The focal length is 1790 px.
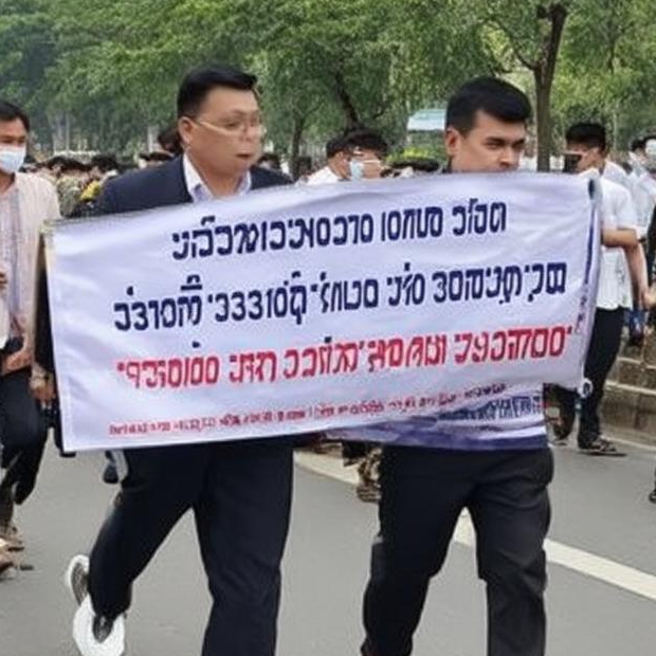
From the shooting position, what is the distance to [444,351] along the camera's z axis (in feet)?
15.0

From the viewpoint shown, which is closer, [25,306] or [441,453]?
[441,453]

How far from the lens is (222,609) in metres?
4.47

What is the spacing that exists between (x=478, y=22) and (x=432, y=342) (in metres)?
12.9

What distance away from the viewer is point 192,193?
4.58 meters

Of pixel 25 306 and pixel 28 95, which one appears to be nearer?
pixel 25 306

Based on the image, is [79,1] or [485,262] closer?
[485,262]

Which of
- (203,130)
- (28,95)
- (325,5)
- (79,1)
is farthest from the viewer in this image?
(28,95)

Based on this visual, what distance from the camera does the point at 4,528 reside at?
717cm

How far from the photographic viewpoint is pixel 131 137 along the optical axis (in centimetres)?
5800

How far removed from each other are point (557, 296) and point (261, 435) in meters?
0.85

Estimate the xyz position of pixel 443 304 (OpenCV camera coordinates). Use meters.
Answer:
(0.30, -0.06, 4.59)

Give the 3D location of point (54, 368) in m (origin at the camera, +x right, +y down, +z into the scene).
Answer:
(-0.70, 0.10, 4.54)

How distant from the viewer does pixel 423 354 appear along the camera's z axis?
4.56 metres

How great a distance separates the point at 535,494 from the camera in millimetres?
4559

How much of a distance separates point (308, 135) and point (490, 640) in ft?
95.2

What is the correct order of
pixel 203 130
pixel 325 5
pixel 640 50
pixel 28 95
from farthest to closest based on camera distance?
1. pixel 28 95
2. pixel 640 50
3. pixel 325 5
4. pixel 203 130

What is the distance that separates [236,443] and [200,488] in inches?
6.5

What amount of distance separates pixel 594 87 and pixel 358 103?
10.3 metres

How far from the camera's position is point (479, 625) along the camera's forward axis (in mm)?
6087

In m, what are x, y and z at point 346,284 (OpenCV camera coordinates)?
(0.05, -0.11, 4.57)

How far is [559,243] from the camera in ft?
15.3

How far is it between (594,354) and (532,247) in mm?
5305
